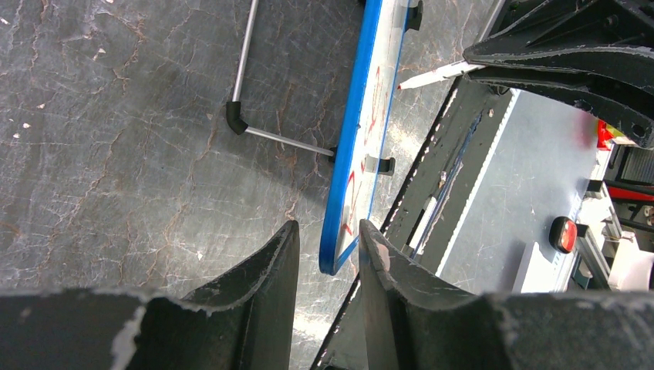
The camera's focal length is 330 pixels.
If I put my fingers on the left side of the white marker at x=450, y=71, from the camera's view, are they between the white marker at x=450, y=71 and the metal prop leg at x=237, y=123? Yes
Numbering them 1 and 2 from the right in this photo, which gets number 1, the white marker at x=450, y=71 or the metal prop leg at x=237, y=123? The white marker
